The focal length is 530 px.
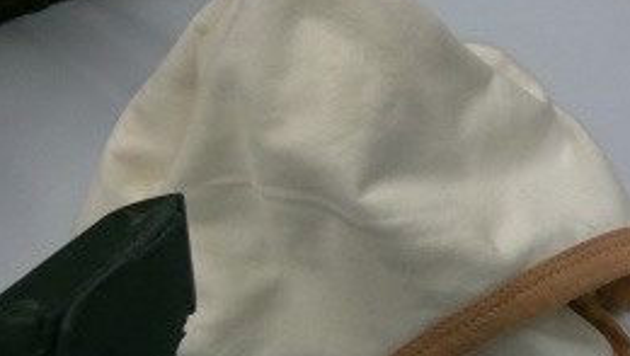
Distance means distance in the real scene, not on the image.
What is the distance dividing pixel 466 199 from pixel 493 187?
0.040 feet

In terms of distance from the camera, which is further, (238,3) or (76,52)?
(76,52)

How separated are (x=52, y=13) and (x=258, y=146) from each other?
23.3 centimetres

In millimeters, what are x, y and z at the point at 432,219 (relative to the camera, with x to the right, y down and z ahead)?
(29, 10, 127)

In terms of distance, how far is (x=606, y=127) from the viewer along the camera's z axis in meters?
0.222

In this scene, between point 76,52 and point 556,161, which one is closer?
point 556,161

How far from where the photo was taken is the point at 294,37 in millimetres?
127

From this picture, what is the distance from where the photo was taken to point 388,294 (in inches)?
5.27

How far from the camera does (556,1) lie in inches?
11.49

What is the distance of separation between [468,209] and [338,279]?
1.55 inches

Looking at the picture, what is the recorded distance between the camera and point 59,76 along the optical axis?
27.1 centimetres

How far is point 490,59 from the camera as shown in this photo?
0.169m

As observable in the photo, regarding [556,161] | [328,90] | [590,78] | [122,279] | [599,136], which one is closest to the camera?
[122,279]

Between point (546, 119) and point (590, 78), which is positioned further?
point (590, 78)

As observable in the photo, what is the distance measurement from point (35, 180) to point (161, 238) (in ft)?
0.565

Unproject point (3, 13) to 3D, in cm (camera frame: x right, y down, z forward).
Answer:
(-16.2, -8.7, 30.2)

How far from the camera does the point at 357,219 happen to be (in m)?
0.127

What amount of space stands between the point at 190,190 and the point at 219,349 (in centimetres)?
4.9

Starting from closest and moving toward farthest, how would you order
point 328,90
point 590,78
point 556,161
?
1. point 328,90
2. point 556,161
3. point 590,78

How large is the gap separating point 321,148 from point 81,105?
169mm

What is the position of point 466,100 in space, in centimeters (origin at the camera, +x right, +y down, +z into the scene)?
(4.3, -2.2, 14.5)

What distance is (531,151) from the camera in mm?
153

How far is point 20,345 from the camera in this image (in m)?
0.061
